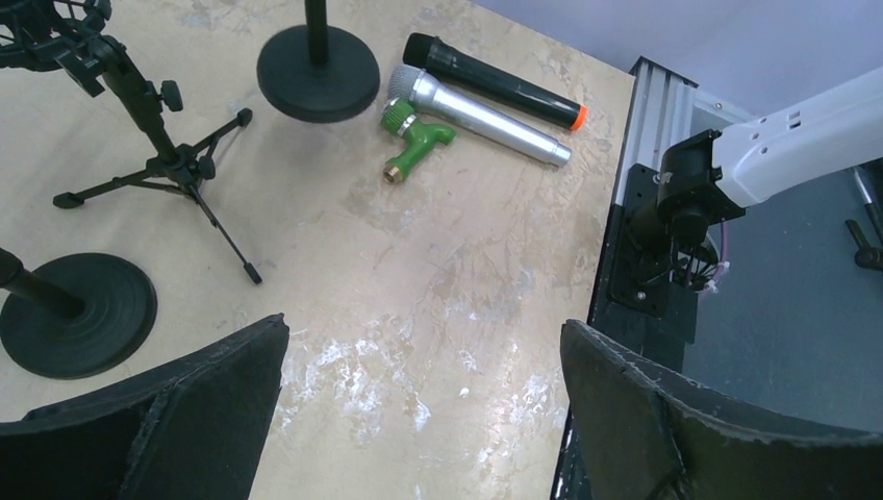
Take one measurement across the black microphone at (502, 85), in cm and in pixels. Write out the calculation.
True size ≈ 24.1 cm
Edge pixels: (407, 43), (583, 121)
Size in the image = √((583 − 407)² + (121 − 43)²) = 193 px
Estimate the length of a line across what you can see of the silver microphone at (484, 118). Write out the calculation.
True size ≈ 23.2 cm
Edge pixels: (391, 77), (569, 156)
Size in the image = √((569 − 391)² + (156 − 77)²) = 195 px
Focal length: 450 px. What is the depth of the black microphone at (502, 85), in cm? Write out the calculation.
Distance from the camera = focal length × true size / size in the image = 450 × 24.1 / 193 = 56.2 cm
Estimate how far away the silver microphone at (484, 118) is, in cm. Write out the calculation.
Distance from the camera = focal length × true size / size in the image = 450 × 23.2 / 195 = 53.5 cm
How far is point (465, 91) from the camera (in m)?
0.58
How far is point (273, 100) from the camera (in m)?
0.38
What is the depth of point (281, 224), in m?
0.46
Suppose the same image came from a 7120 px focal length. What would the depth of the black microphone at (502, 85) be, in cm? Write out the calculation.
Distance from the camera = focal length × true size / size in the image = 7120 × 24.1 / 193 = 889.1 cm
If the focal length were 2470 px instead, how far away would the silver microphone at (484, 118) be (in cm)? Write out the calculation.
Distance from the camera = focal length × true size / size in the image = 2470 × 23.2 / 195 = 293.9 cm
